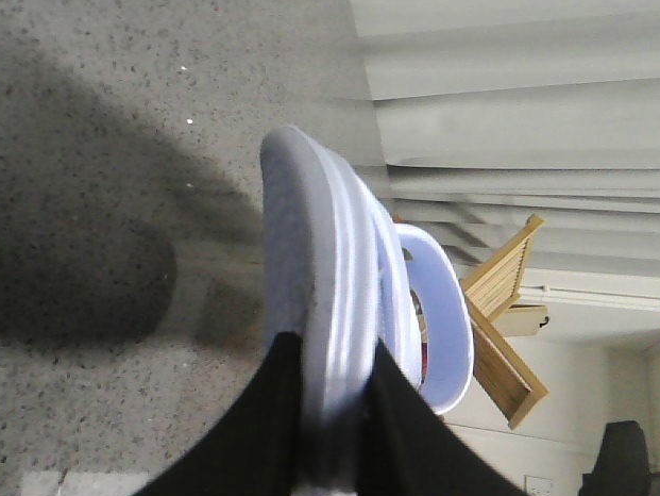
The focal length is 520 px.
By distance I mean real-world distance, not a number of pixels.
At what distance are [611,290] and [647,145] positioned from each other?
592mm

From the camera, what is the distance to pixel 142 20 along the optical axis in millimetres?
234

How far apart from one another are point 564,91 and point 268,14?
1.598 feet

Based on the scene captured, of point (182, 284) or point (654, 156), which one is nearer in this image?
point (182, 284)

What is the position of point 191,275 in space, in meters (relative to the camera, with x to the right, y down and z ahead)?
(-0.077, 0.015, 0.293)

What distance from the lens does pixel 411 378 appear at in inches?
5.95

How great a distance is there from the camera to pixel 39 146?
0.18 m

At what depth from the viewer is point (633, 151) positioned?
77.3 centimetres

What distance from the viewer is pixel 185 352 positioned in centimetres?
29.3

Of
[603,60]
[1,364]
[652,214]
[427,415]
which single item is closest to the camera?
[427,415]

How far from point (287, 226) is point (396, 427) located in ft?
0.19

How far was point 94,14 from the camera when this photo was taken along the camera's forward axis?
0.20m

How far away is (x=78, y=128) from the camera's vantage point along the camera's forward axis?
202 millimetres

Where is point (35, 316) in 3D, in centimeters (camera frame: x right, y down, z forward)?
(-10.5, 2.4, 19.1)

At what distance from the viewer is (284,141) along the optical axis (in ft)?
0.42

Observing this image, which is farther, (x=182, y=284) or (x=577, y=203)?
(x=577, y=203)

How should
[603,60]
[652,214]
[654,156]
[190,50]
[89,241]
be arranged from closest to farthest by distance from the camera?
[89,241]
[190,50]
[603,60]
[654,156]
[652,214]

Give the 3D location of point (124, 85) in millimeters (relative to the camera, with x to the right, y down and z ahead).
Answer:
(-89, -70, 226)

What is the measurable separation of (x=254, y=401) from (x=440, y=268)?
0.16 m

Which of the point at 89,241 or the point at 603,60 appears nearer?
the point at 89,241

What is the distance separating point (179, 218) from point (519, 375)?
0.71 m

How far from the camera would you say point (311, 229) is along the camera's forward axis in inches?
4.18

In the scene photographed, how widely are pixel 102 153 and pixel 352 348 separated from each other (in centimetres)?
16.5
